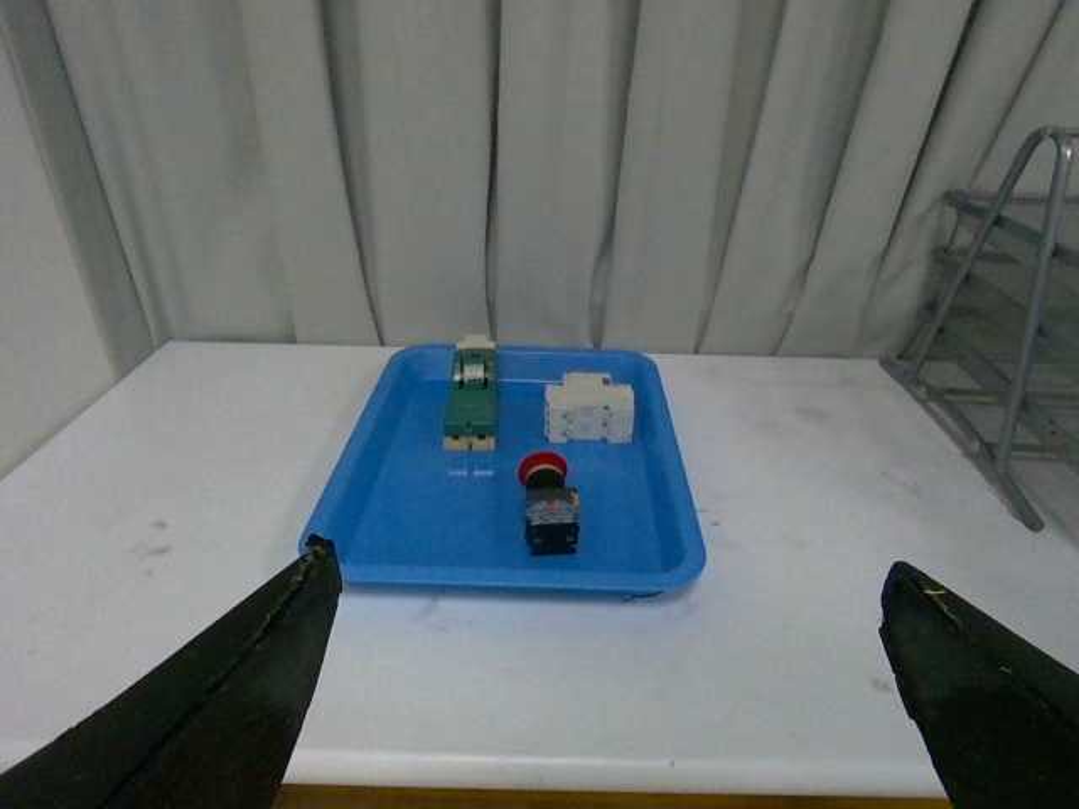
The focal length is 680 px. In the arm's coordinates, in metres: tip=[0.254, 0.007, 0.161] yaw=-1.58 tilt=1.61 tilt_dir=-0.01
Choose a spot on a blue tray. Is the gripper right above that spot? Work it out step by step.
Blue tray: at (417, 513)
Spot straight below the gripper: below the picture
Offset right in the picture ≈ -0.095 m
Offset up in the picture ≈ 0.334 m
Picture right, in the arm's axes = (cos(yaw), sin(yaw)) = (cos(-1.58), sin(-1.58)) = (-0.009, -1.000)
Picture up, in the arm's axes = (-sin(yaw), cos(yaw)) = (1.000, -0.009)
Move = offset right × picture right + offset up × picture up = -0.095 × (-0.009, -1.000) + 0.334 × (1.000, -0.009) = (0.335, 0.092) m
New position = tip + move = (0.254, 0.007) + (0.335, 0.092) = (0.589, 0.099) m
Length of the move = √(0.335² + 0.092²) = 0.347 m
Lined up (within 0.02 m)? 0.347 ≥ 0.02, so no
